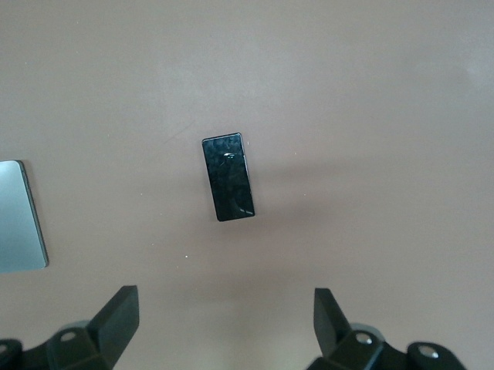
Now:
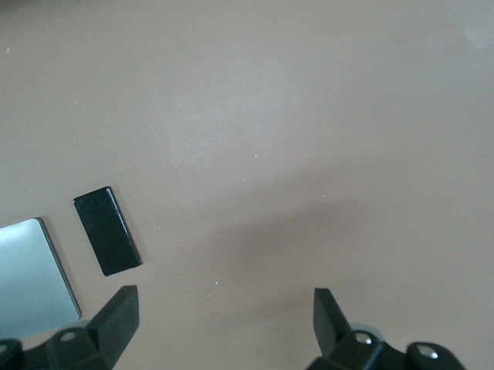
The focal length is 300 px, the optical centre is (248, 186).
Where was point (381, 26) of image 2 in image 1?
[393, 43]
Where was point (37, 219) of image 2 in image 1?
[18, 162]
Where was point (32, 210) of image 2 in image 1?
[13, 151]
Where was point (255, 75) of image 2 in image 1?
[263, 64]
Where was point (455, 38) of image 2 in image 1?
[458, 71]
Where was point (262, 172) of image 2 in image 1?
[250, 159]
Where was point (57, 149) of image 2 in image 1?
[50, 95]
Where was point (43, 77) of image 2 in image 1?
[47, 17]
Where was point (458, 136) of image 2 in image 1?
[439, 164]
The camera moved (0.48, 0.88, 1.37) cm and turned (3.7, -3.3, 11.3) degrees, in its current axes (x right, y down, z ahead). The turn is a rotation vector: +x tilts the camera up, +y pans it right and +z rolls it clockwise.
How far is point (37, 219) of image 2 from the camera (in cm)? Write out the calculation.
In image 1: (18, 162)
Lens distortion: small
Corrected for the turn = (18, 162) rotated by (-3.7, 3.3, -11.3) degrees = (45, 224)
Disparity in x = 45 - 37 = 8 px, too small to triangulate
Depth ≈ 54.6 cm
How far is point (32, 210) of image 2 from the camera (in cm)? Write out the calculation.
In image 1: (13, 151)
Lens distortion: small
Corrected for the turn = (13, 151) rotated by (-3.7, 3.3, -11.3) degrees = (39, 214)
Disparity in x = 39 - 32 = 7 px, too small to triangulate
Depth ≈ 54.9 cm
